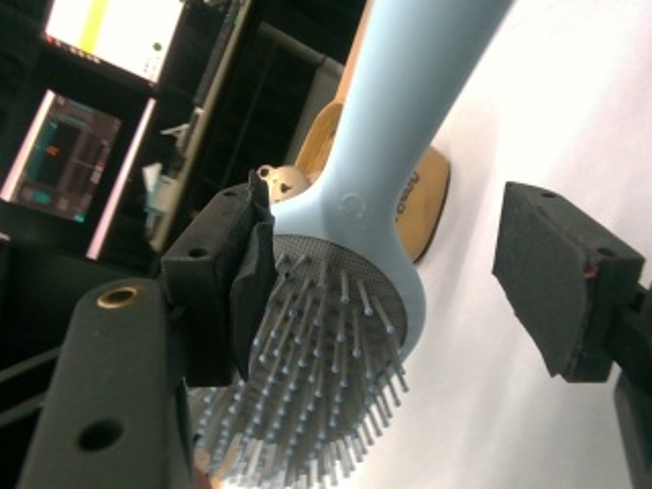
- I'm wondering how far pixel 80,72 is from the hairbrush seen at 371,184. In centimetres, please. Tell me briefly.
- Estimated: 170.5 centimeters.
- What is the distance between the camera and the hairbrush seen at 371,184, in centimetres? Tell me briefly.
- Roughly 10.2 centimeters.
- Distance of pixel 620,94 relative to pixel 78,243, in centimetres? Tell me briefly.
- They're about 163.5 centimeters apart.
